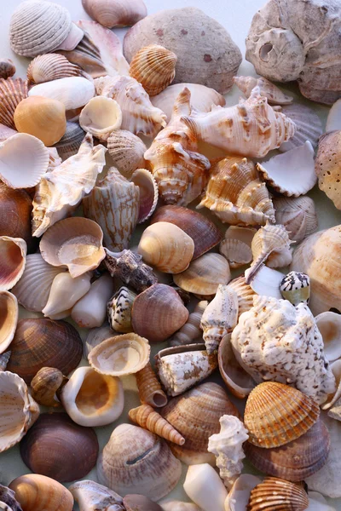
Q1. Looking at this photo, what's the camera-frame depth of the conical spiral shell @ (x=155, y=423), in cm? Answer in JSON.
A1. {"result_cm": 47}

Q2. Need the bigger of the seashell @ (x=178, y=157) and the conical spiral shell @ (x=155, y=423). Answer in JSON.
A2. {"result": "seashell"}

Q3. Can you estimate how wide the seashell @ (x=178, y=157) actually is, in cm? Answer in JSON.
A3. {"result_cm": 3}

